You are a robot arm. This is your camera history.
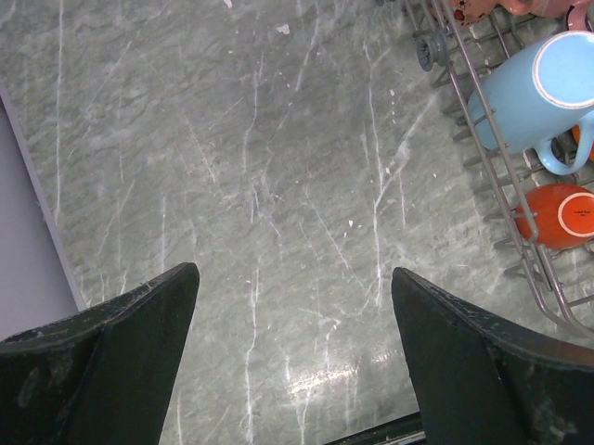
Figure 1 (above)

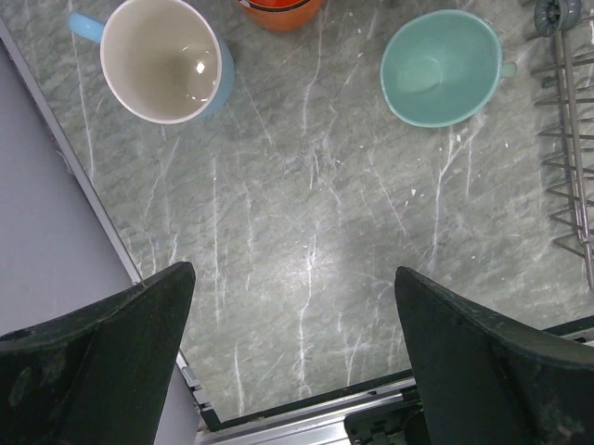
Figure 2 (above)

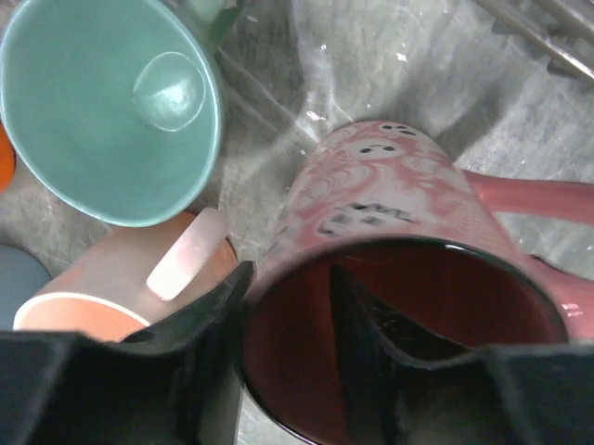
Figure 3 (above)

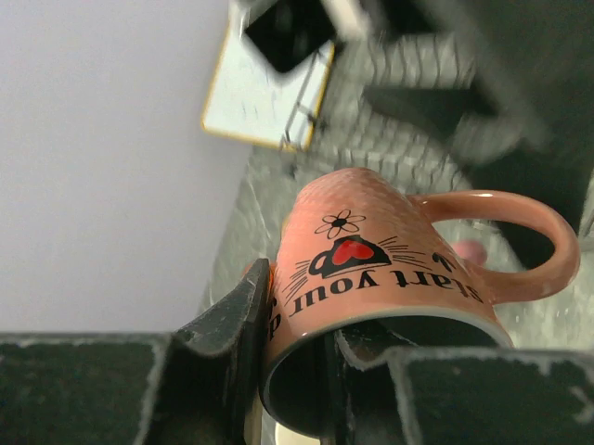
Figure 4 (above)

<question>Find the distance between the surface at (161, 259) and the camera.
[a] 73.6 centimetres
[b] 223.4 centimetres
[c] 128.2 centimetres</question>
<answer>a</answer>
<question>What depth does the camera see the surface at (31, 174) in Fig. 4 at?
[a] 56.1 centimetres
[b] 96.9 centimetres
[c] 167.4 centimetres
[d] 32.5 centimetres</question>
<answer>a</answer>
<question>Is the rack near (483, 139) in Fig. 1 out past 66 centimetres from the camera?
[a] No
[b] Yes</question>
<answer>a</answer>
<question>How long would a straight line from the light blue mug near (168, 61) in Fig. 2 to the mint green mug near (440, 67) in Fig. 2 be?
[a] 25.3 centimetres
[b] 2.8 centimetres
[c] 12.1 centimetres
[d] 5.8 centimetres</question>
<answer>a</answer>
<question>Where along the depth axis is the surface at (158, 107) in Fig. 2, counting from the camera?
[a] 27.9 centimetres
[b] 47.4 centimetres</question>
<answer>a</answer>
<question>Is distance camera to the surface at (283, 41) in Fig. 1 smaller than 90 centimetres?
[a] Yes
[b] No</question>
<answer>a</answer>
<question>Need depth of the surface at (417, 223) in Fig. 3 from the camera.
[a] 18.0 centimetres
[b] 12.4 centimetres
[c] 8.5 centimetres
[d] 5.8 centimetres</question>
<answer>c</answer>
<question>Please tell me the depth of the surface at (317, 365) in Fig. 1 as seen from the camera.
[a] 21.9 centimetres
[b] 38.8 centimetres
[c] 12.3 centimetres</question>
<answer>b</answer>
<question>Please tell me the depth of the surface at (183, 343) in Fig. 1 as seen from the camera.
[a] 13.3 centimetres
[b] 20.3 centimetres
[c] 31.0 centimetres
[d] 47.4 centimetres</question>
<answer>a</answer>
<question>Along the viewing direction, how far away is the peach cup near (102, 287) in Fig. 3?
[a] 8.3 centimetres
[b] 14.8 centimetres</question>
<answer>b</answer>
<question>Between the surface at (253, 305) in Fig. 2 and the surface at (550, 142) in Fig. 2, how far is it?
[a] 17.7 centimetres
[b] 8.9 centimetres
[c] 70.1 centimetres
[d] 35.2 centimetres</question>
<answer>d</answer>
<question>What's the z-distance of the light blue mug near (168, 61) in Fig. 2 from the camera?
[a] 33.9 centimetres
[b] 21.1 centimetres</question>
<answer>a</answer>
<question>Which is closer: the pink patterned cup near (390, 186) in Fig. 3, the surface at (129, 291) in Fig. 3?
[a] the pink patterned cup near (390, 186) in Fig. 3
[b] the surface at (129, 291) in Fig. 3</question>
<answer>a</answer>
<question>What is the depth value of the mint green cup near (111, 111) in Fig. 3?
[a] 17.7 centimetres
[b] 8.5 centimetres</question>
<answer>a</answer>
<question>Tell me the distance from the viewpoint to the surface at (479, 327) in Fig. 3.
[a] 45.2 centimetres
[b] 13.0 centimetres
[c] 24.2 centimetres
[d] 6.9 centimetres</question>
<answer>b</answer>
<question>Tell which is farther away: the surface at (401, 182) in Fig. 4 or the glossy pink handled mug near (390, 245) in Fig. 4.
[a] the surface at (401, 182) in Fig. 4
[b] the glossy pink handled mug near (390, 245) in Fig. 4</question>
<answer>a</answer>
